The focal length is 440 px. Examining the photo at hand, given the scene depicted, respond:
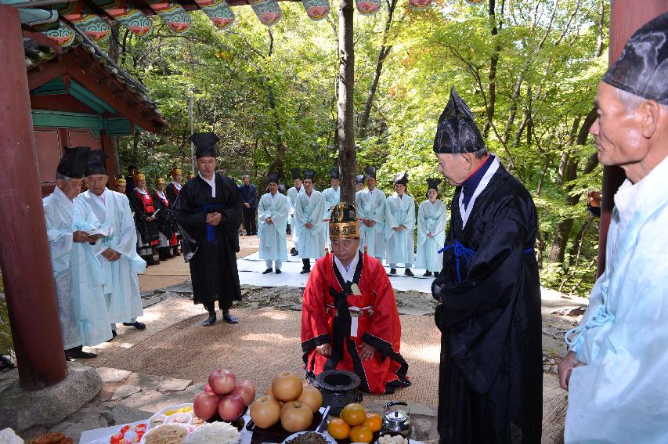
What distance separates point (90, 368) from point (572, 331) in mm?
4314

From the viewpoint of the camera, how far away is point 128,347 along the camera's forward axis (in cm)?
560

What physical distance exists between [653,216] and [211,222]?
5371mm

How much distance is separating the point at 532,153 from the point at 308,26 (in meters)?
15.7

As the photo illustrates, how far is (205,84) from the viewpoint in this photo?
1952 centimetres

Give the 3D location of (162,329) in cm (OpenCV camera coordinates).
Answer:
(-244, 153, 622)

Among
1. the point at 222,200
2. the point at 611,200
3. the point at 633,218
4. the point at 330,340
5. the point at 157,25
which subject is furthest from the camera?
the point at 157,25

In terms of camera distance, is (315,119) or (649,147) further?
(315,119)

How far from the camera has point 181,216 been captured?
6.10 meters

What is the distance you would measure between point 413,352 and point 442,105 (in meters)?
8.48

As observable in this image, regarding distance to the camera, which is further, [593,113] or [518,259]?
[593,113]

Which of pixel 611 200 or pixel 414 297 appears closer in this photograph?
pixel 611 200

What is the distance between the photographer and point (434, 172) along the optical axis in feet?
42.4

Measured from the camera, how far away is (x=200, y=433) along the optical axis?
255cm

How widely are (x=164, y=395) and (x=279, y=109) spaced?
17867 millimetres

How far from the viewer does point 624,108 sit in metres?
1.44

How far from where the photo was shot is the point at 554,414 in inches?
136

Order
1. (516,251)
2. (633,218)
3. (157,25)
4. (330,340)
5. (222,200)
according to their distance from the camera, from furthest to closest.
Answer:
(157,25) > (222,200) > (330,340) > (516,251) > (633,218)

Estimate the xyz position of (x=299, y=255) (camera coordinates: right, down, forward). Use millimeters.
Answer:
(-858, 839, 10891)

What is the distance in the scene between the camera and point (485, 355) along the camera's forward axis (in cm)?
242

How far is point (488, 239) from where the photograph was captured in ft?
7.88

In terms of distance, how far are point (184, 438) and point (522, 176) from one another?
1152cm

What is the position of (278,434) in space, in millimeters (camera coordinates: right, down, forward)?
(-340, 1297, 2672)
